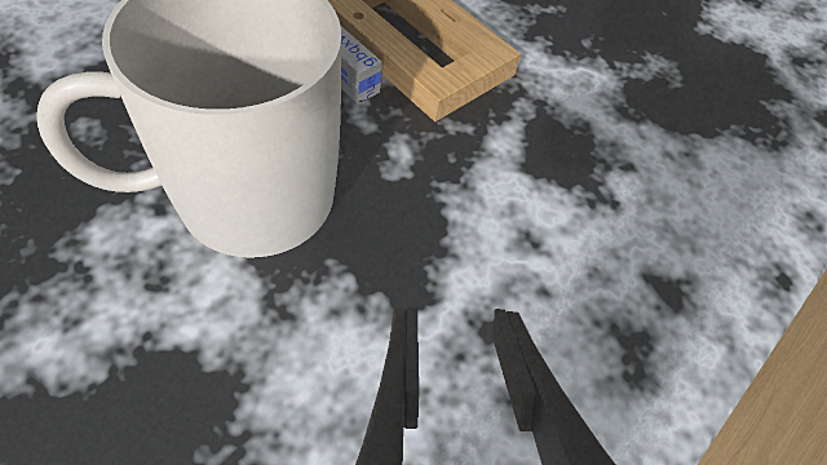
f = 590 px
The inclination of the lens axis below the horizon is 56°.
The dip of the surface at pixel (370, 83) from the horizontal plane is 90°.
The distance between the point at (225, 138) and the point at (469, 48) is 21.5 centimeters.
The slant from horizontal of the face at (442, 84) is 0°.
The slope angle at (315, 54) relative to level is 89°.
